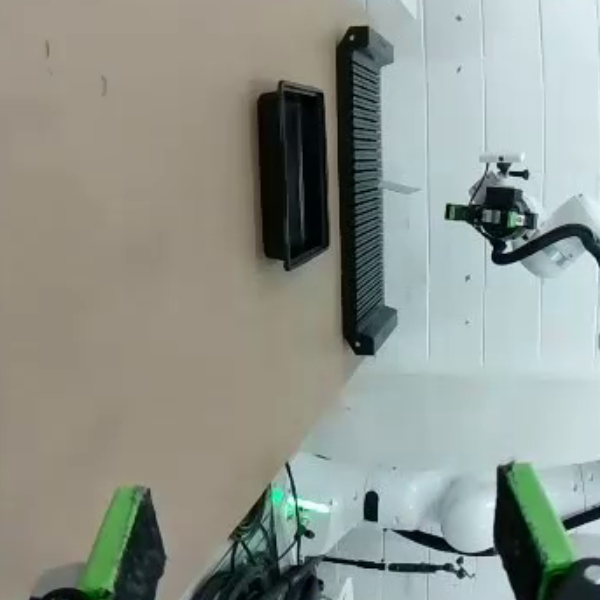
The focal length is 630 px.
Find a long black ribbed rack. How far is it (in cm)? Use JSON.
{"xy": [364, 49], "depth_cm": 84.5}
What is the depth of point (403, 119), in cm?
206.1
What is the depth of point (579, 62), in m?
1.856
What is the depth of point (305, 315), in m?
0.760
